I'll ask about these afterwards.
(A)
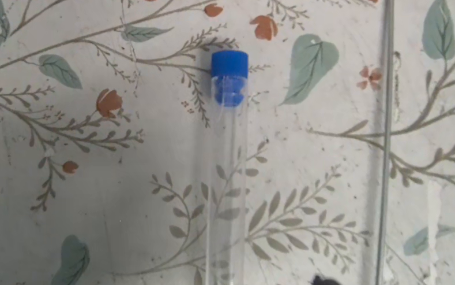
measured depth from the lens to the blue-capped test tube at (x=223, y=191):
0.170 meters
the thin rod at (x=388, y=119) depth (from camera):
0.180 meters
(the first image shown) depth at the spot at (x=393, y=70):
0.183 meters
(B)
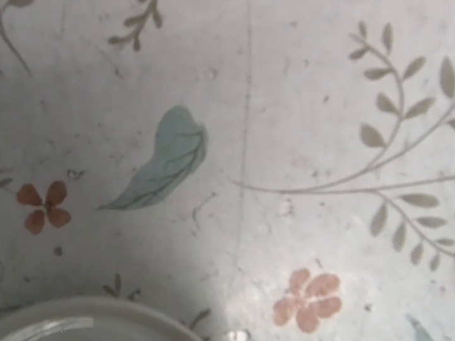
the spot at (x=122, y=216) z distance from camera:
0.095 meters
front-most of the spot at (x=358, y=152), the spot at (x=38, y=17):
the spot at (x=38, y=17)
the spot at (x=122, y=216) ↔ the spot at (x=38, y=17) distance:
0.045 meters
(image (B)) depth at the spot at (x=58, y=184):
0.089 meters
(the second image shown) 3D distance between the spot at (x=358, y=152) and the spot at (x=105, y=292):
0.066 meters
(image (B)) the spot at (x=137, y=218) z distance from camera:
0.097 meters
